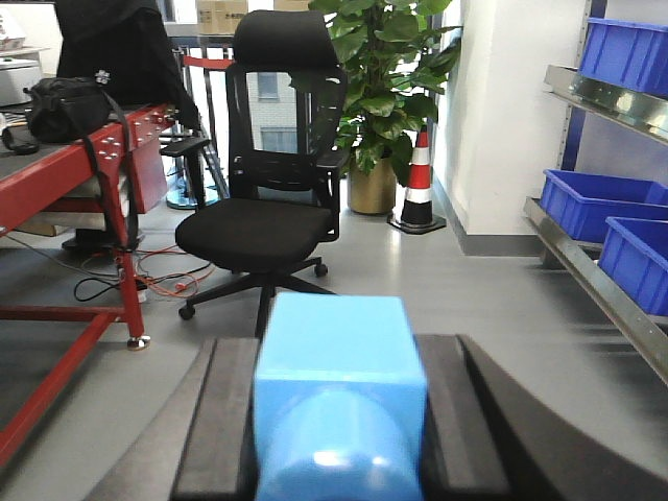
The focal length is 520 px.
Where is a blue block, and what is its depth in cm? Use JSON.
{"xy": [339, 391], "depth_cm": 8.2}
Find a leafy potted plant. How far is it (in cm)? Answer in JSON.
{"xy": [392, 60], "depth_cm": 241.3}
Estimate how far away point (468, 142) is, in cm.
227.5
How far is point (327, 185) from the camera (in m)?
1.94
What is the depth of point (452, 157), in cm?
256.2
